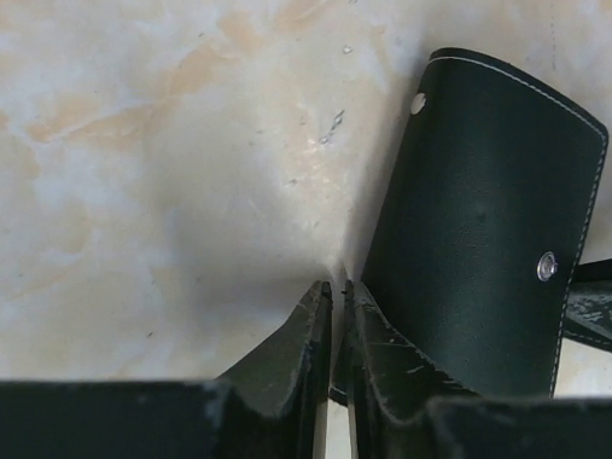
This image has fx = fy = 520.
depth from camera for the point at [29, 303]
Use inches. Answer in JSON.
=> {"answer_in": 5.0}
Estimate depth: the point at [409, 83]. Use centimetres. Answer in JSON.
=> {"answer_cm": 15.4}
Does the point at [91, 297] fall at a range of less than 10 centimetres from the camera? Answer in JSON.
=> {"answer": false}
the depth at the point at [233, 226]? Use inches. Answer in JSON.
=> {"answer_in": 5.5}
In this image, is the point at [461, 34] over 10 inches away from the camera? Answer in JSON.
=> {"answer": false}
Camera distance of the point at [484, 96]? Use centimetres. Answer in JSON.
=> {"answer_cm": 14.4}
